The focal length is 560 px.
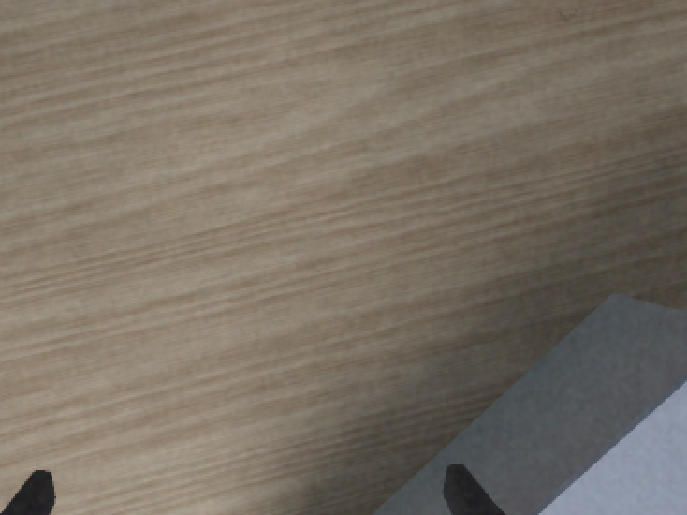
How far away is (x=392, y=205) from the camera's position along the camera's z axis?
12.8 centimetres

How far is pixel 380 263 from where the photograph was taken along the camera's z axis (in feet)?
0.42

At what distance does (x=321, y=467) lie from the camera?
13.2 centimetres

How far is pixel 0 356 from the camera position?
0.351ft

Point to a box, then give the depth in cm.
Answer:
(616, 500), 11.5 cm

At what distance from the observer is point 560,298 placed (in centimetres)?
14.4

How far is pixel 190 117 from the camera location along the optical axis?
0.369 feet

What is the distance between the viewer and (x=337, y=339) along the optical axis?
5.06 inches

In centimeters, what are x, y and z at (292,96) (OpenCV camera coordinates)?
(-1.1, -3.3, 11.8)

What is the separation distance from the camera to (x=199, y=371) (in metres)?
0.12
